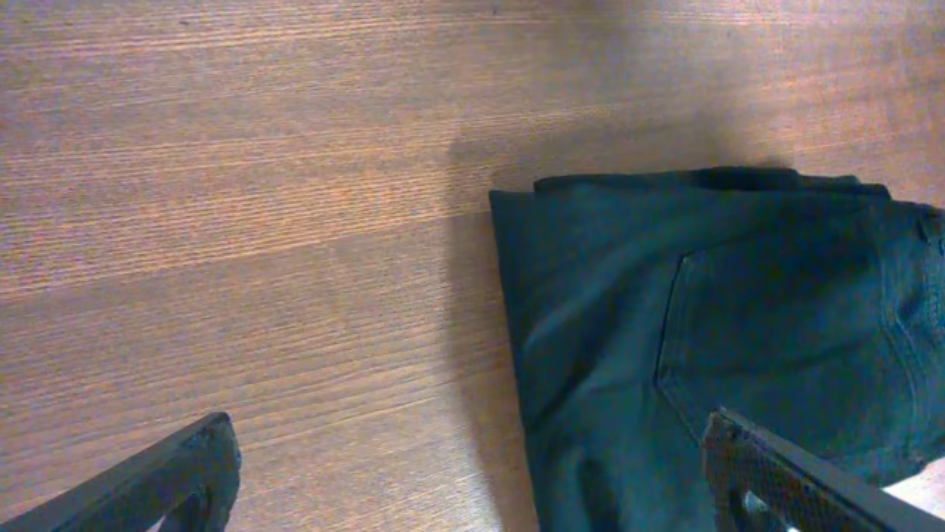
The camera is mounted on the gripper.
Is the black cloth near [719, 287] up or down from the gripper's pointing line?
Down.

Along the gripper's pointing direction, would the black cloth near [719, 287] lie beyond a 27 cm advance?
No.

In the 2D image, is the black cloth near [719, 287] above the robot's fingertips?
Yes.

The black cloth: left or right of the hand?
Right.

